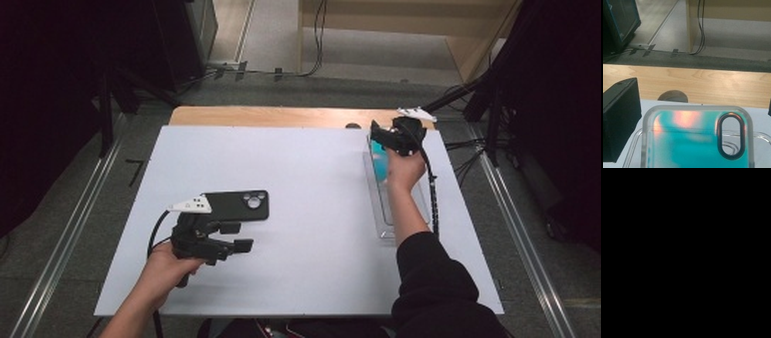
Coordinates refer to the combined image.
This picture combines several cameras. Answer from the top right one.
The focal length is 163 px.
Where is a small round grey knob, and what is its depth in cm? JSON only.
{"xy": [671, 96], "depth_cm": 26.8}
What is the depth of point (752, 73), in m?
0.305
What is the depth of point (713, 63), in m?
1.452
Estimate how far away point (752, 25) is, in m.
1.975
